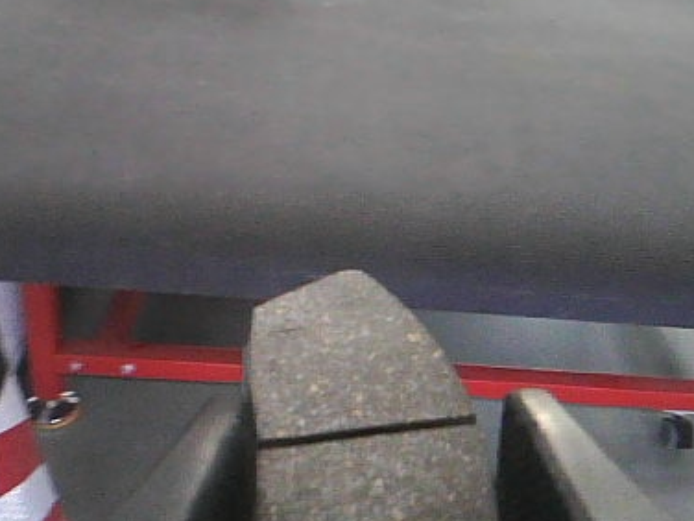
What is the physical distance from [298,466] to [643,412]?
173.0 cm

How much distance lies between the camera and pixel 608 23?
3.432 ft

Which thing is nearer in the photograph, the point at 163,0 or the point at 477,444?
the point at 477,444

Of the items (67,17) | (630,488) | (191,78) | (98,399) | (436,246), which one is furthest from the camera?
(98,399)

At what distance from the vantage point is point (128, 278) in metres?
0.67

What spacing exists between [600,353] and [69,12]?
128.2 cm

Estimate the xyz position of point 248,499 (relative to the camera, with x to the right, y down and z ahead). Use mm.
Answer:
(-11, 27, 106)

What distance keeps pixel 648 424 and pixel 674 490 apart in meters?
0.16

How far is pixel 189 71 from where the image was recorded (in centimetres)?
82.2

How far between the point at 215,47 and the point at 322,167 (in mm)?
243

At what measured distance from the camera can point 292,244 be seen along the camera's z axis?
0.65 meters

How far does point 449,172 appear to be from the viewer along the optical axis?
2.328 feet

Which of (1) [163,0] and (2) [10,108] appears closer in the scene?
(2) [10,108]

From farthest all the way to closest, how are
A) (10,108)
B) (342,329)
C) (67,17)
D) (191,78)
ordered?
(67,17) → (191,78) → (10,108) → (342,329)

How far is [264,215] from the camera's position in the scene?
0.66 meters

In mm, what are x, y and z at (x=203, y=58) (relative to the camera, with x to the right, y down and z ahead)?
(-133, -189, 849)

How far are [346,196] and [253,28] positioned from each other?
0.33 metres

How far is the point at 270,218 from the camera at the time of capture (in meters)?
0.65

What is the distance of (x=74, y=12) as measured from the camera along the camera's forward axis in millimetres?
918

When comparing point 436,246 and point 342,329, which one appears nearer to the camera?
point 342,329

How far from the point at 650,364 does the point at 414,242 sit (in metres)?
1.29

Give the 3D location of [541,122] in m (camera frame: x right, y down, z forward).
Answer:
(0.172, -0.122, 0.797)

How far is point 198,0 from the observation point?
3.199 ft
